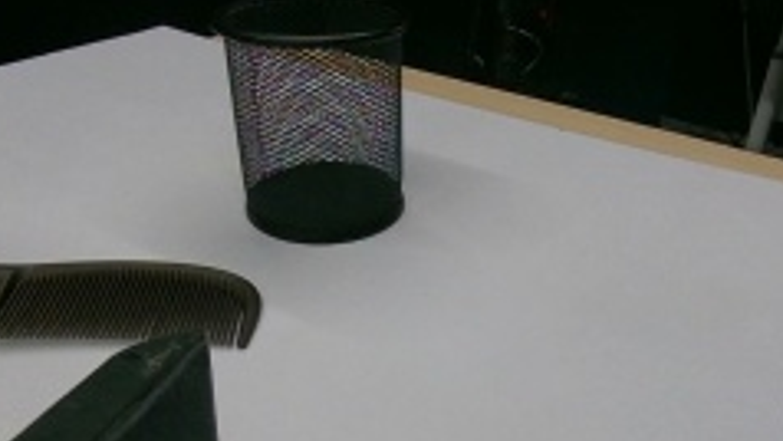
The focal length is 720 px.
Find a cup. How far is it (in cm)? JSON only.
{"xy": [310, 110], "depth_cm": 31.0}
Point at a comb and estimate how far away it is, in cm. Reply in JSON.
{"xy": [57, 301], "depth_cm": 29.3}
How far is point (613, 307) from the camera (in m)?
0.31
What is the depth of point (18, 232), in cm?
34.9
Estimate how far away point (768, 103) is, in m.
1.54
